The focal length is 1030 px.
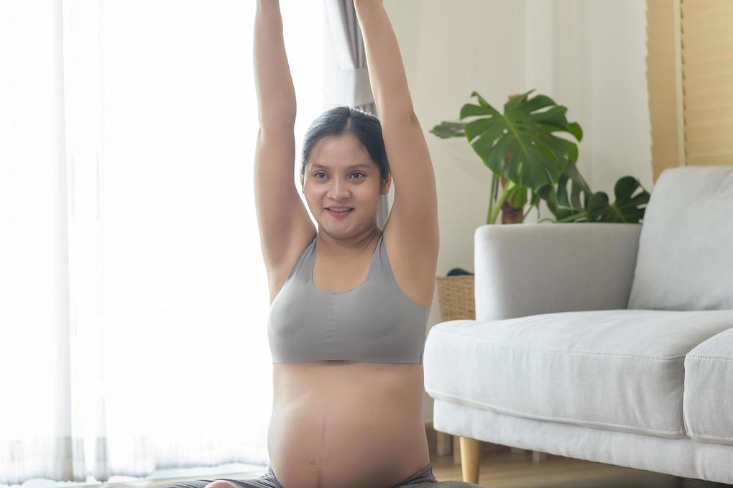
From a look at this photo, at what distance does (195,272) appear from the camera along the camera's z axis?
3.33 m

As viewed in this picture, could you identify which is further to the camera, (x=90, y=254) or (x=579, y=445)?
(x=90, y=254)

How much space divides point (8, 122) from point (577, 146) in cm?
208

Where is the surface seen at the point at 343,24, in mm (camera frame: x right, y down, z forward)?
(-77, -749, 3541)

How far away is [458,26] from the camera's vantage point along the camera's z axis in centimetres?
406

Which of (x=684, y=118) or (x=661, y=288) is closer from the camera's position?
(x=661, y=288)

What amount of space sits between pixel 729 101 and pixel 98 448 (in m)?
2.42

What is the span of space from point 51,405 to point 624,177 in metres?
2.15

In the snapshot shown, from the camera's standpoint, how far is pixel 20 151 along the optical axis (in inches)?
122

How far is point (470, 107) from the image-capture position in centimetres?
367

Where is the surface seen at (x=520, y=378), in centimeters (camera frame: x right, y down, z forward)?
(39, 34, 258)

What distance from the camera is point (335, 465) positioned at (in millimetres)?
1800

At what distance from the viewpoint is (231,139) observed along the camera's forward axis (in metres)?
3.40

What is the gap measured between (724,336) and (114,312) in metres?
1.87

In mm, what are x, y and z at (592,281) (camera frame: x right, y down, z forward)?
(688, 114, 3132)

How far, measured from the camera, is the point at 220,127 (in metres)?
3.39

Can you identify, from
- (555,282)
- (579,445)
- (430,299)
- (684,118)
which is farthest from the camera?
(684,118)

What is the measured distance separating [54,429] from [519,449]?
1674 millimetres

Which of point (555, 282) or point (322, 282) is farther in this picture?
point (555, 282)

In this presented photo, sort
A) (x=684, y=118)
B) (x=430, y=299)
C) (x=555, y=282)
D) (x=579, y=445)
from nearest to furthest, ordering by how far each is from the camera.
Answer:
(x=430, y=299), (x=579, y=445), (x=555, y=282), (x=684, y=118)

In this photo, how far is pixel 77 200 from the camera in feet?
10.4

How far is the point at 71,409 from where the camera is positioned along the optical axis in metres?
3.10

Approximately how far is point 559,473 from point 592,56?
179 centimetres
